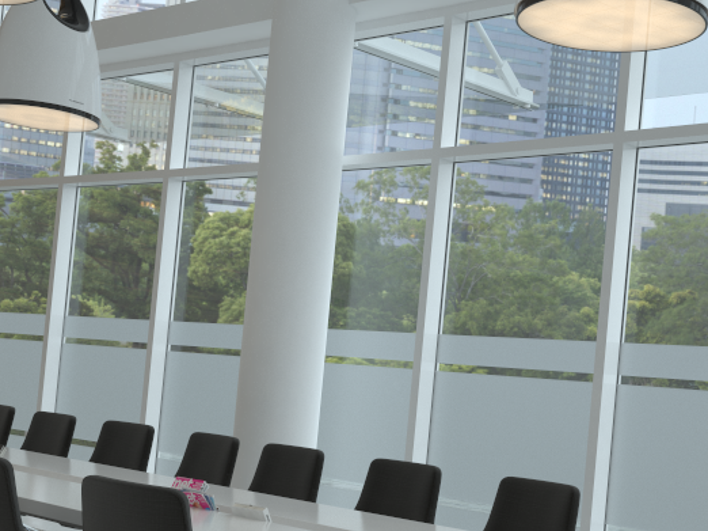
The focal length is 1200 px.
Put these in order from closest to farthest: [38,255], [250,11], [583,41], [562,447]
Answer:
[583,41]
[562,447]
[250,11]
[38,255]

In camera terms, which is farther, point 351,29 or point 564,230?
point 351,29

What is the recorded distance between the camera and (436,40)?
959 centimetres

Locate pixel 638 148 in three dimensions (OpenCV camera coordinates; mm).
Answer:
(1919, -782, 8195)

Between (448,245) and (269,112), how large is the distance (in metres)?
1.73

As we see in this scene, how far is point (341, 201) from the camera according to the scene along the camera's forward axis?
32.9 ft

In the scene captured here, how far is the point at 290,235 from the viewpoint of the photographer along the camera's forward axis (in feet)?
30.1

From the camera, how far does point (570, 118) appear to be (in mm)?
8616

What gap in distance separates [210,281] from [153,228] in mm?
997

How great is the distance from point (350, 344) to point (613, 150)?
278cm

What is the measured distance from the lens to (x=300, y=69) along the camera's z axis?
9.32 meters

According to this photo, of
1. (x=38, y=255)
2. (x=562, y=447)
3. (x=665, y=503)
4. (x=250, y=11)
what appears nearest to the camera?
(x=665, y=503)

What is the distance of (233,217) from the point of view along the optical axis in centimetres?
1088

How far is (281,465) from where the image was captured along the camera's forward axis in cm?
682

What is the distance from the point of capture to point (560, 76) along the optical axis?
872 centimetres

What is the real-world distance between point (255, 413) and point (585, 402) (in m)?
2.50

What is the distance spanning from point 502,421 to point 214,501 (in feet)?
12.5

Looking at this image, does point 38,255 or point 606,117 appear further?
point 38,255

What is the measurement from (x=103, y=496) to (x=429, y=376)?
545 centimetres

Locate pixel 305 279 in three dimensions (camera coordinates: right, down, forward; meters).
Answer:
(-0.37, 0.11, 9.18)

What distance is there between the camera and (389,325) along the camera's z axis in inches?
374

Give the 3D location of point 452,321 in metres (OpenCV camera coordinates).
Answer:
(0.74, 0.42, 9.08)
